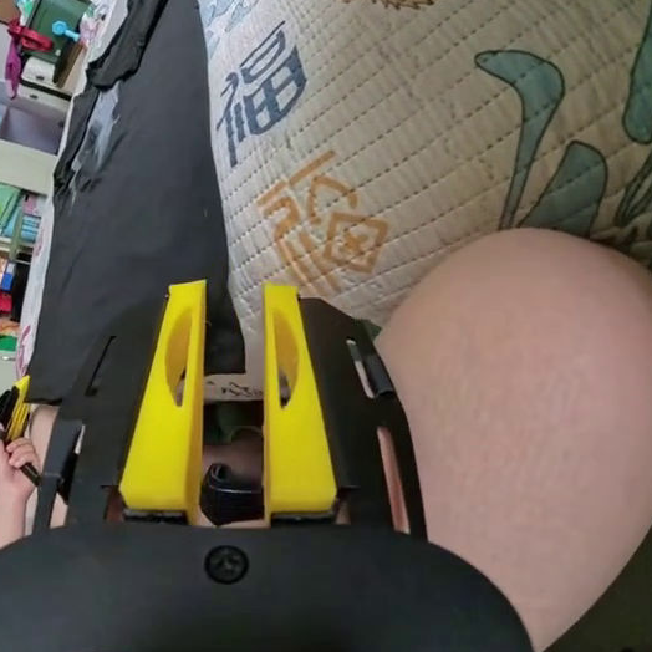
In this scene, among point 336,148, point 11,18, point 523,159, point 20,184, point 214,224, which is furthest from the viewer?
point 20,184

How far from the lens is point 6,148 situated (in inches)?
78.23

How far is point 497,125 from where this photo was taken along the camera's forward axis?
5.37 inches

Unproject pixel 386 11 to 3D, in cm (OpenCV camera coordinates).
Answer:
(4.8, -17.3, 15.4)

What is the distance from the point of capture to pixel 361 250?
0.193 m

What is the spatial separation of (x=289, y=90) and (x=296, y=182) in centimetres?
6.7

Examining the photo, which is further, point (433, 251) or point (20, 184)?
point (20, 184)

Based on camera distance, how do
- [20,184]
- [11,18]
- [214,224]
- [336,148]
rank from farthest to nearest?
[20,184] > [11,18] > [214,224] > [336,148]

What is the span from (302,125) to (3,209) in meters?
3.350

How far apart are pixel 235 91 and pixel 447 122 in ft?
0.583

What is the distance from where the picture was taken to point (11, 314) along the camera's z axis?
2269mm

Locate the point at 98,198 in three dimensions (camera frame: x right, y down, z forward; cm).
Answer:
(-27.8, -16.1, 35.8)

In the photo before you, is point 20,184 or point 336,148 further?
point 20,184

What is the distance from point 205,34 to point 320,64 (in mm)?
222

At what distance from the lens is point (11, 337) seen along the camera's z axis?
6.929 feet

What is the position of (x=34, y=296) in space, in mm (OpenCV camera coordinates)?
(-762, -67, 712)

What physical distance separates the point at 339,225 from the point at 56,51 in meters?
2.950

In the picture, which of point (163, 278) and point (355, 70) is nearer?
point (355, 70)

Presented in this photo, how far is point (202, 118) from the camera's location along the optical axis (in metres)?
0.258

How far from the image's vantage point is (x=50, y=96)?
5.714 feet

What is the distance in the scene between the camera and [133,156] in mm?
305

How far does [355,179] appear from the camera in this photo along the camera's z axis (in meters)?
0.178

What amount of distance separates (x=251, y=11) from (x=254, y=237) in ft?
0.751
